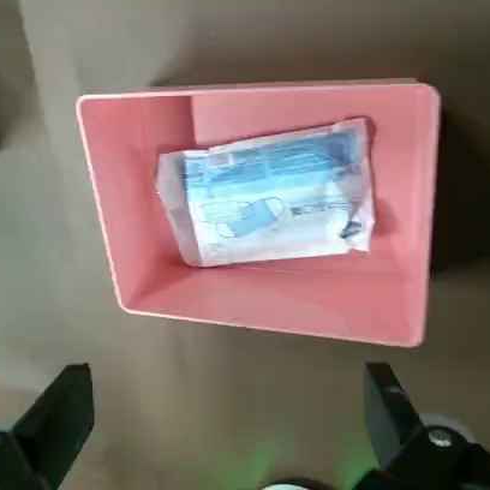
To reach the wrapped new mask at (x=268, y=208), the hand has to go right.
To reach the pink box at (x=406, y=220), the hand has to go right.
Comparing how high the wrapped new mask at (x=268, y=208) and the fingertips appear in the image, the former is higher.
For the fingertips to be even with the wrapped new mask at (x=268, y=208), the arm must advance 35 centimeters.
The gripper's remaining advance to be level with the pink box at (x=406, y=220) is 33 centimeters.
